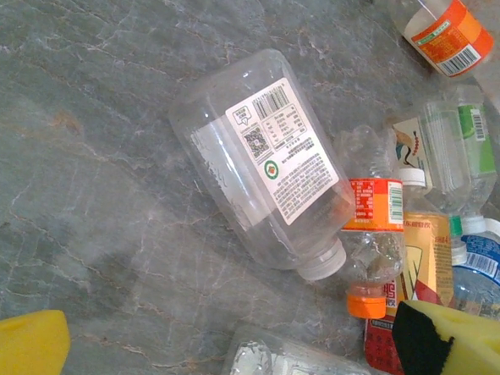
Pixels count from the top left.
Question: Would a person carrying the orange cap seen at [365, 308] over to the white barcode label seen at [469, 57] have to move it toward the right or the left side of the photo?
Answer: Right.

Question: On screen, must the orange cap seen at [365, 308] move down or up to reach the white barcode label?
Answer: Up.

